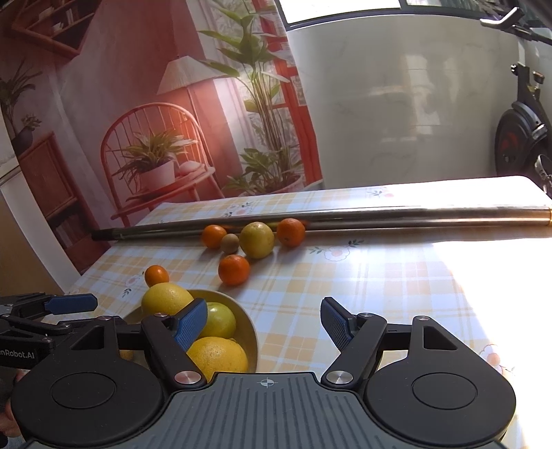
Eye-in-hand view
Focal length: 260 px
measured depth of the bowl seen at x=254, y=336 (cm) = 20.3
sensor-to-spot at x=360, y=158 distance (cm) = 127.0
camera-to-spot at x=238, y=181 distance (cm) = 107.0
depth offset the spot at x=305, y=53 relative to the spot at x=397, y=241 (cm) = 74.2
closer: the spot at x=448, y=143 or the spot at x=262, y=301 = spot at x=262, y=301
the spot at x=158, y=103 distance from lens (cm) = 79.5
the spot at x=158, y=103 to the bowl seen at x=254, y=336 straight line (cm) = 91.6
